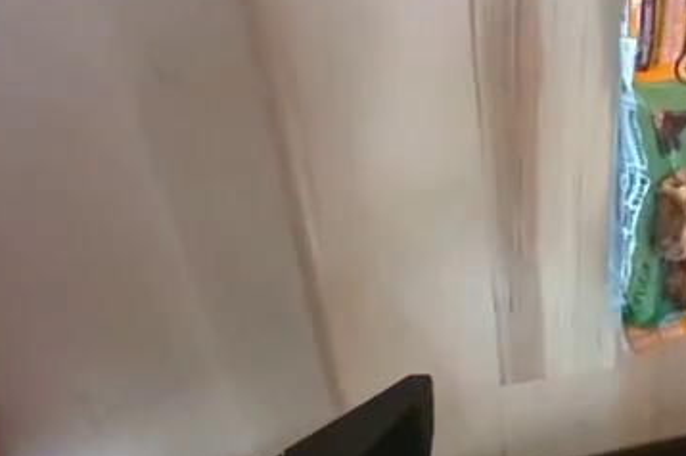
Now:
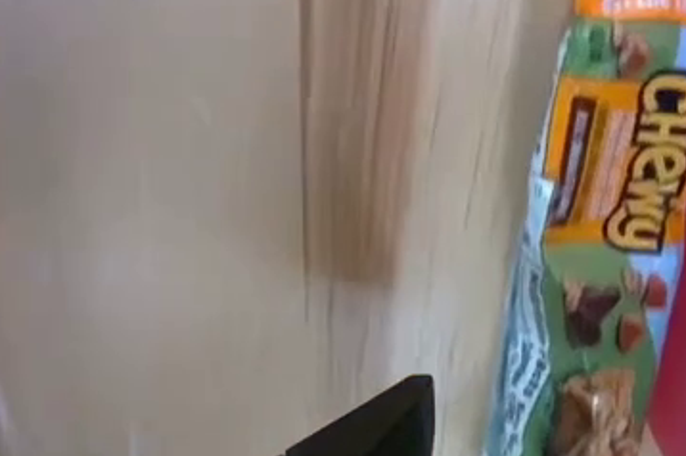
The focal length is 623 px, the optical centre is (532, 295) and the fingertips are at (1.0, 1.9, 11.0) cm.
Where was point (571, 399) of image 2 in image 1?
[666, 196]
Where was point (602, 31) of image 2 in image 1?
out of view
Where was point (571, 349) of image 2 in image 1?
[662, 158]
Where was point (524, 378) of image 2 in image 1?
[632, 194]
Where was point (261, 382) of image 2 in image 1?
[457, 211]
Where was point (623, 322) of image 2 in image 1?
out of view
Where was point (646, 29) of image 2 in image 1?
out of view
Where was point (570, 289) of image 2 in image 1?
[656, 113]
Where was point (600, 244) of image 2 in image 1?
[674, 81]
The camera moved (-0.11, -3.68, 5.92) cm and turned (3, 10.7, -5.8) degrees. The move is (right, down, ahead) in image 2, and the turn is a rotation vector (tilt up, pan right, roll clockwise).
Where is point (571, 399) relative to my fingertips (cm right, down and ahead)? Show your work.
Match in image 1: (666, 196)
Lens distortion: small
Without the rotation = (666, 196) rotated by (-3, -10.7, 5.8) degrees = (555, 239)
Parallax in y = 239 - 399 = -160 px
Pixels from centre = 239 - 295 = -56 px
Depth = (focal length · move down - pixels from centre · move ahead) / parallax = (623 · (-3.68) - (-56) · 5.92) / (-160) = (-2292.64 - (-331.52)) / (-160) = -1961.12 / (-160) = 12.3 cm
Right of the camera = (x - centre x) · depth / focal length = (571 - 532) · 12.3 / 623 = 0.8 cm
Down from the camera = (y - centre y) · depth / focal length = (399 - 295) · 12.3 / 623 = 2.1 cm
Offset = (right, down, depth) - fingertips = (0.8, 2.1, 12.3) - (1.0, 1.9, 11.0) = (-0.2, 0.2, 1.3) cm
Between the fingers? maybe
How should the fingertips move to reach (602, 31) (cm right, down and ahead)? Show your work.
Match in image 1: out of view, so can't triangulate
Estimated depth ≈ 9.6 cm
Right of the camera = (x - centre x) · depth / focal length = (602 - 532) · 9.6 / 623 = 1.1 cm
Down from the camera = (y - centre y) · depth / focal length = (31 - 295) · 9.6 / 623 = -4.1 cm
Offset = (right, down, depth) - fingertips = (1.1, -4.1, 9.6) - (1.0, 1.9, 11.0) = (0.1, -6.0, -1.4) cm
Between the fingers? no
